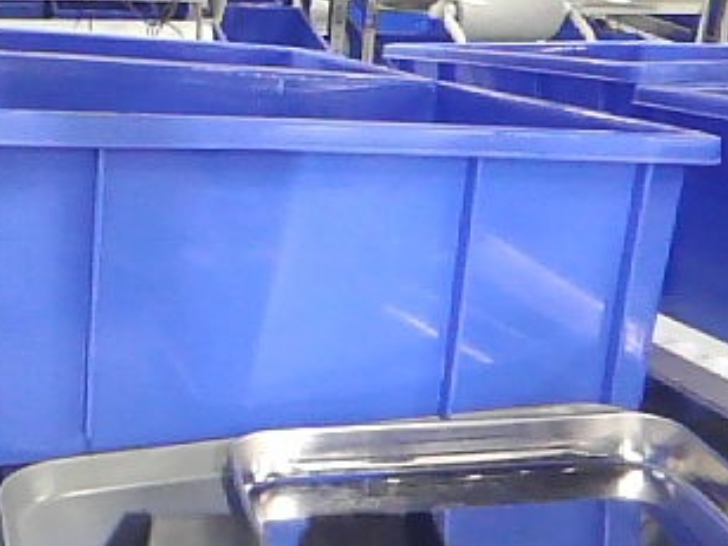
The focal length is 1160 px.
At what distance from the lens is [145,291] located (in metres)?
0.548

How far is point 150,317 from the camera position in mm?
552

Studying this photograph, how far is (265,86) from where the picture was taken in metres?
0.891

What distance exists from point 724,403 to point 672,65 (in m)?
0.376

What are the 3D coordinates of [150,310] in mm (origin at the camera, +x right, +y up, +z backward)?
(-102, -18, -551)

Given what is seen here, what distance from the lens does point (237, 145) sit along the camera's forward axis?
0.541 metres

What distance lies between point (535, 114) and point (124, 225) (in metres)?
0.300

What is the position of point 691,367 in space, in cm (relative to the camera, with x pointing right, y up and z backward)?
(20.0, -5.8, -74.5)

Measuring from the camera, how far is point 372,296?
0.609 meters

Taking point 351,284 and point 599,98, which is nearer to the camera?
point 351,284

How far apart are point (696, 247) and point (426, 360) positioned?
303 millimetres

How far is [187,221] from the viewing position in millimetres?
551

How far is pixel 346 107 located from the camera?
2.928ft

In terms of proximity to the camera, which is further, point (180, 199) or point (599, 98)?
point (599, 98)

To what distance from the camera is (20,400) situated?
0.535 meters

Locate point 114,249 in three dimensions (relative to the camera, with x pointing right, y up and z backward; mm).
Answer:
(-117, 11, -540)

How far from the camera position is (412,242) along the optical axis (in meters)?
0.611

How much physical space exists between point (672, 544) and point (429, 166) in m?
0.212

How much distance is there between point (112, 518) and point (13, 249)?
12.9cm

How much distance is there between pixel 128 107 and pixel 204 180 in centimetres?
32.3
